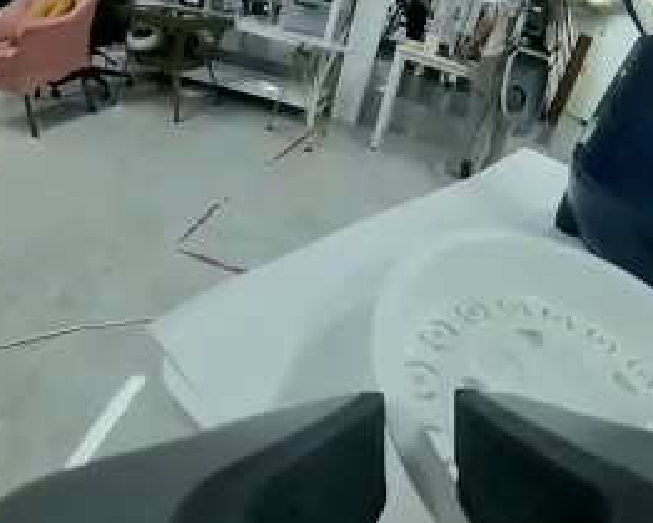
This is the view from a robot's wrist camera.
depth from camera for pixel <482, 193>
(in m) 0.37
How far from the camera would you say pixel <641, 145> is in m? 0.20
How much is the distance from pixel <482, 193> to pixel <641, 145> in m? 0.18
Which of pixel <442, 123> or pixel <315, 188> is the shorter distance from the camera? pixel <315, 188>
